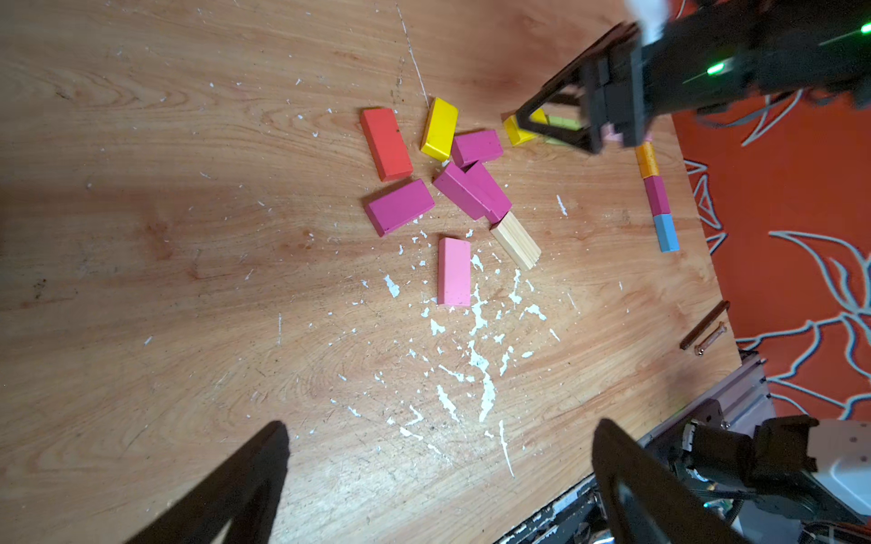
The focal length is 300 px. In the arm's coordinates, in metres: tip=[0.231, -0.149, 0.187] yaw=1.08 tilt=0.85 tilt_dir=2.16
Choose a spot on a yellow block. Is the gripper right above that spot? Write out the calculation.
Yellow block: at (437, 144)
Going straight down, the gripper lands at: (338, 382)
Error right in the image ≈ 0.075 m
Error up in the image ≈ 0.209 m
Image right, in the arm's axes = (cos(yaw), sin(yaw)) = (cos(1.08), sin(1.08)) = (0.471, 0.882)
Image up, in the arm's axes = (-sin(yaw), cos(yaw)) = (-0.882, 0.471)
Move = error right × image right + error up × image up = 0.075 × (0.471, 0.882) + 0.209 × (-0.882, 0.471) = (-0.149, 0.165) m
New position = tip + move = (0.231, -0.149) + (-0.149, 0.165) = (0.082, 0.016) m
Distance to move = √((-0.149)² + 0.165²) = 0.222 m
Lined up (within 0.02 m)? 0.222 ≥ 0.02, so no
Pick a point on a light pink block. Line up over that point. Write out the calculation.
Light pink block: at (455, 250)
Going straight down, the gripper lands at: (338, 382)
Error right in the image ≈ 0.097 m
Error up in the image ≈ 0.109 m
Image right, in the arm's axes = (cos(yaw), sin(yaw)) = (cos(1.08), sin(1.08)) = (0.471, 0.882)
Image up, in the arm's axes = (-sin(yaw), cos(yaw)) = (-0.882, 0.471)
Move = error right × image right + error up × image up = 0.097 × (0.471, 0.882) + 0.109 × (-0.882, 0.471) = (-0.050, 0.137) m
New position = tip + move = (0.231, -0.149) + (-0.050, 0.137) = (0.181, -0.012) m
Distance to move = √((-0.050)² + 0.137²) = 0.146 m
Already lined up (within 0.02 m)? 0.146 ≥ 0.02, so no
